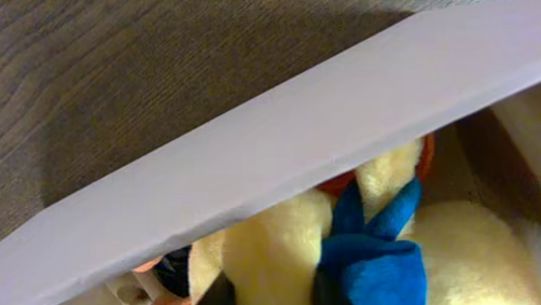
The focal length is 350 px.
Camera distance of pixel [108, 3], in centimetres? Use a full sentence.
Pixel [108, 3] is at a depth of 13.7 cm.
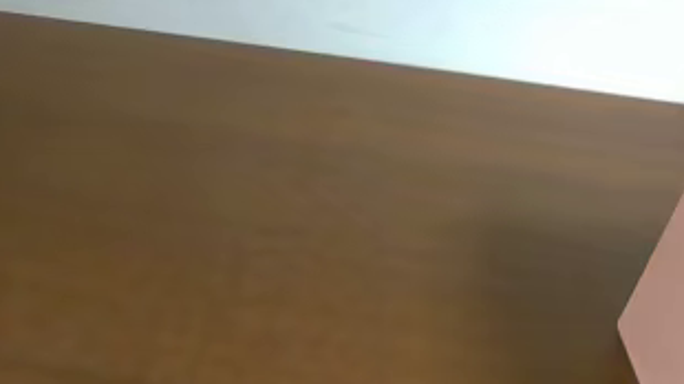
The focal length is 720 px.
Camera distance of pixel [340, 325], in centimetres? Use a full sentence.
Pixel [340, 325] is at a depth of 34.9 cm.
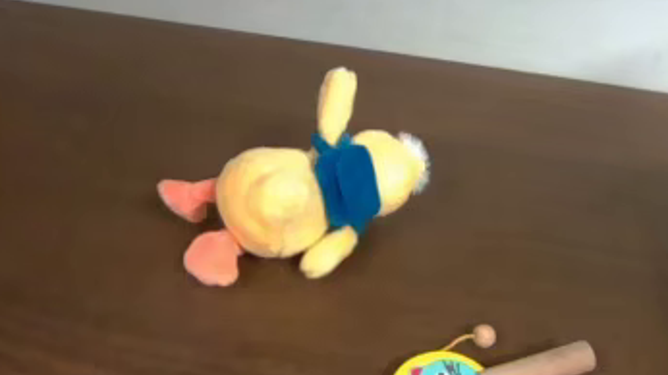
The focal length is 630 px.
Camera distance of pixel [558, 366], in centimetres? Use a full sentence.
Pixel [558, 366] is at a depth of 28.8 cm.
